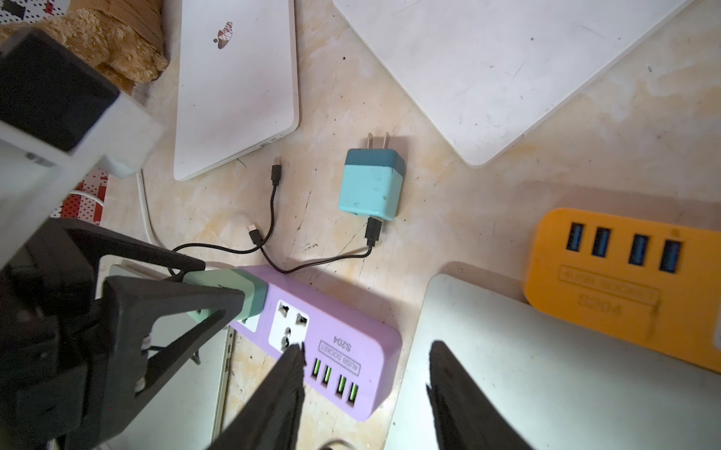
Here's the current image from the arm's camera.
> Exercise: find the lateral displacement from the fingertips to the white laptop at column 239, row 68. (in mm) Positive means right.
-148
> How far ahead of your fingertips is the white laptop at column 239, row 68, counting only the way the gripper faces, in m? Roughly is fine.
0.27
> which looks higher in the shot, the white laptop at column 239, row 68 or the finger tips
the white laptop at column 239, row 68
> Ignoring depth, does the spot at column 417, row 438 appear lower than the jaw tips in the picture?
yes
